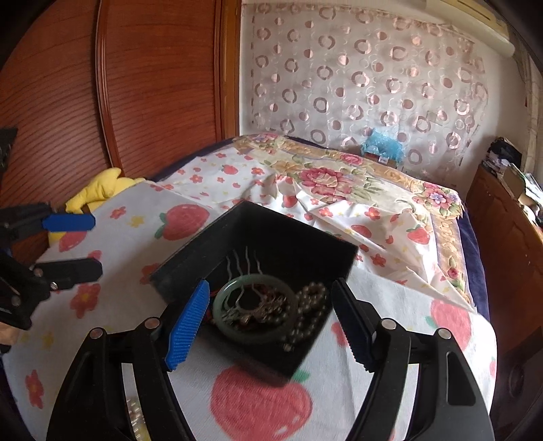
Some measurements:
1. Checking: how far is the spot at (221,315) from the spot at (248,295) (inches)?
1.4 inches.
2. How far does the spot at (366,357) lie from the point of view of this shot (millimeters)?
64 millimeters.
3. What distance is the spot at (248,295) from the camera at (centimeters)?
18.8 centimeters.
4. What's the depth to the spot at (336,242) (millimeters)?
177 millimeters.
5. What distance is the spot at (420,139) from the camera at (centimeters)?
134.1 centimeters.
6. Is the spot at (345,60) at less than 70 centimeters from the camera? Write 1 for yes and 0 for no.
0
